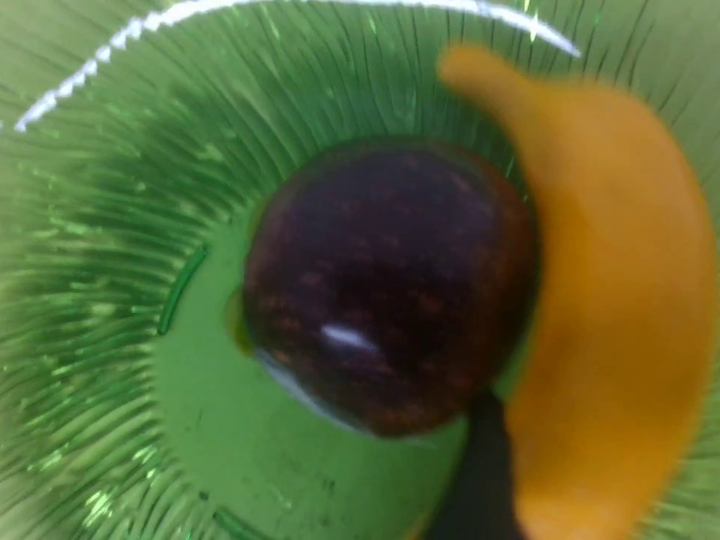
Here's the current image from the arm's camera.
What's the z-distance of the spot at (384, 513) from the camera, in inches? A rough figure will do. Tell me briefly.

7 inches, roughly.

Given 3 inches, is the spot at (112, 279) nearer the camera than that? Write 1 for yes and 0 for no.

0

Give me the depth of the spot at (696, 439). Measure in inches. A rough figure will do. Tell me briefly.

Estimated at 6 inches.

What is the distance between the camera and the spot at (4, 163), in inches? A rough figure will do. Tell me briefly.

7 inches from the camera.

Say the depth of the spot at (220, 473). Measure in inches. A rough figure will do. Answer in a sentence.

That's 8 inches.

